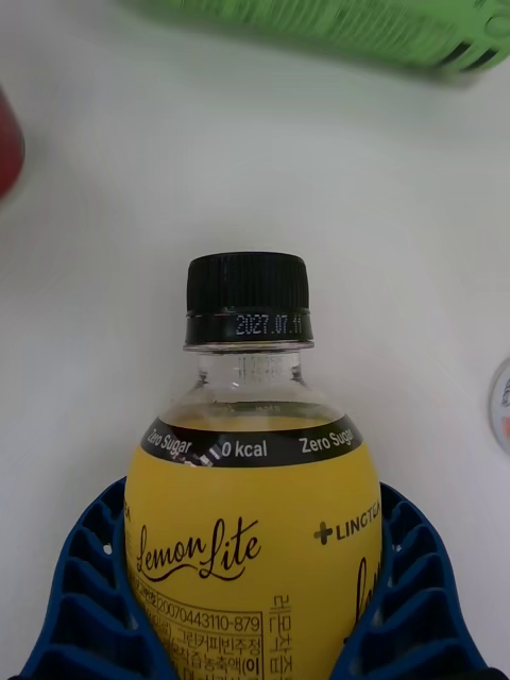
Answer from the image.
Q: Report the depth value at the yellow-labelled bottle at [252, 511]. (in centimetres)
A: 8.7 cm
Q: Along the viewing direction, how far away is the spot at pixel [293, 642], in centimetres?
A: 8.6 cm
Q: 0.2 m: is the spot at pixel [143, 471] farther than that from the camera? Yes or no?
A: no
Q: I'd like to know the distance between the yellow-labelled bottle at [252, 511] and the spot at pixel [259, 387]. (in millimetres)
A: 31 mm
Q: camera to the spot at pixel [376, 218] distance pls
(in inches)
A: 7.1 in
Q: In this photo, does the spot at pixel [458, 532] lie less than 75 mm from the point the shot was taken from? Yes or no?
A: no
